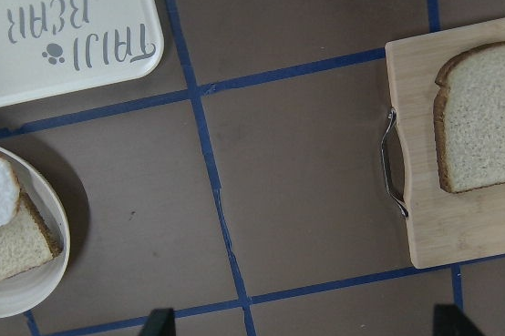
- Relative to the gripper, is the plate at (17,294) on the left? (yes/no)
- Yes.
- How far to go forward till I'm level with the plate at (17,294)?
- 0.290 m.
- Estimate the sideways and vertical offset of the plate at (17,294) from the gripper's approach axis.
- Left: 0.289 m, then down: 0.119 m.
